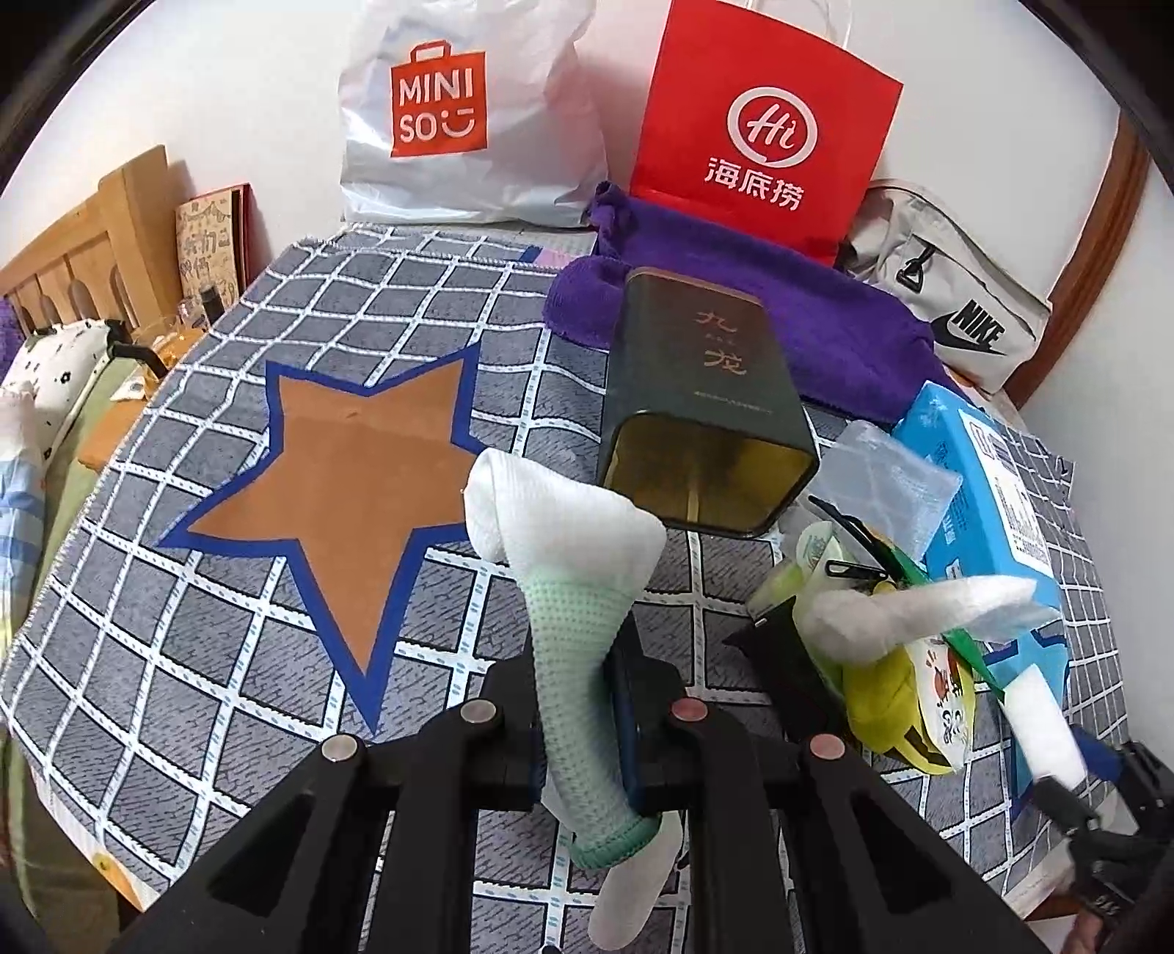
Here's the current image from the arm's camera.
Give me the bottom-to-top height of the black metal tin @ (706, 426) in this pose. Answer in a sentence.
Its top is 6.1 centimeters up.

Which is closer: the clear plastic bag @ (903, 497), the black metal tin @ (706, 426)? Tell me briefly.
The black metal tin.

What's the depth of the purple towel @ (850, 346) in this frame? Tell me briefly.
Depth: 33.0 centimeters.

